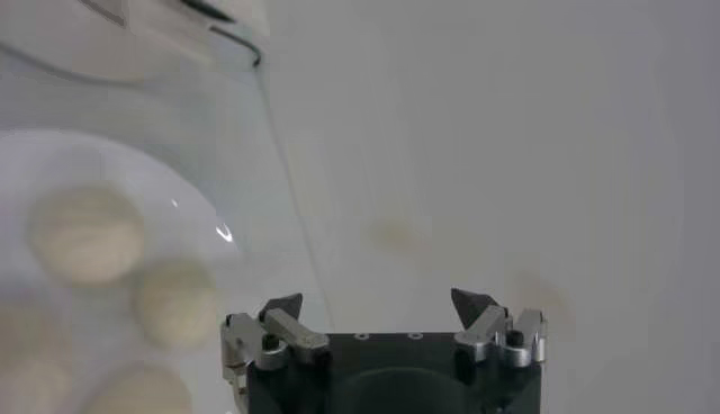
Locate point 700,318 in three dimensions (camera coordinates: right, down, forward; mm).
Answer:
(413, 129, 449)

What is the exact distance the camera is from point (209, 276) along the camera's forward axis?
1.319ft

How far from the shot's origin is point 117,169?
33.2cm

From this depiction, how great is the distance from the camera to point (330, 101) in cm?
61.6

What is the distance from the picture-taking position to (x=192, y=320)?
37.0 cm

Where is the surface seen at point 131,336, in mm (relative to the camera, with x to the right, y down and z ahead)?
(-196, 104, 311)

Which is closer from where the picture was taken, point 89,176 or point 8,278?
point 8,278

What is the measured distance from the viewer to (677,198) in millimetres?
456

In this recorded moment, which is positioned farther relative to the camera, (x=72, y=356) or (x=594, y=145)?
(x=594, y=145)

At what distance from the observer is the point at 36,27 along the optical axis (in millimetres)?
275

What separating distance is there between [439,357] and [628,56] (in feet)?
1.71

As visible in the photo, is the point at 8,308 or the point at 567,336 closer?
the point at 8,308

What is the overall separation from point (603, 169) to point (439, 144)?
0.22 metres

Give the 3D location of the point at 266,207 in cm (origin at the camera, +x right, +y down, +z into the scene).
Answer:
(-14.5, -0.9, 55.6)

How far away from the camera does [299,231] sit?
619 millimetres

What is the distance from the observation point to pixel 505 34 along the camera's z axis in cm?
53.1

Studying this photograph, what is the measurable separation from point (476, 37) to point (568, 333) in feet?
1.44

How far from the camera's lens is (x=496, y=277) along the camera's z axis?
20.88 inches

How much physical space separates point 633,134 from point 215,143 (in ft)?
1.80

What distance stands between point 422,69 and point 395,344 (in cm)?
50.2

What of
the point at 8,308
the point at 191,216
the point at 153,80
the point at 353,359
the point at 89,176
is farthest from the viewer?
the point at 153,80

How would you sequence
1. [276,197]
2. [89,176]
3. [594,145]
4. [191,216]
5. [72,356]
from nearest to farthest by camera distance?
[72,356], [89,176], [191,216], [594,145], [276,197]

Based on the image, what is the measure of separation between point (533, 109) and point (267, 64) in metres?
0.45
